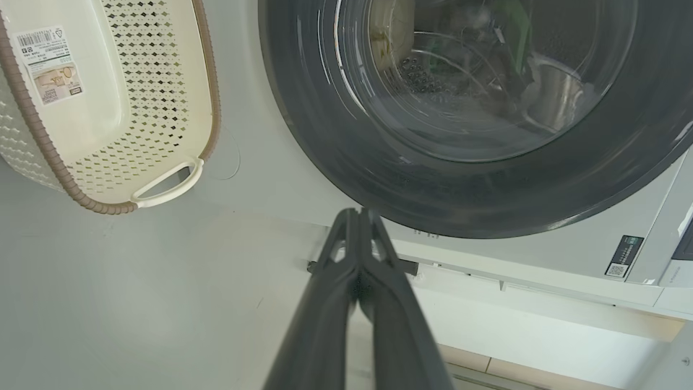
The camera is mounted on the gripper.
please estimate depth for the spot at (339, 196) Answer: approximately 50.5 centimeters
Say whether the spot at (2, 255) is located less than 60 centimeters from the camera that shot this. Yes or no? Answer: yes
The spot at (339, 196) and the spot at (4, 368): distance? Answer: approximately 46.2 centimeters
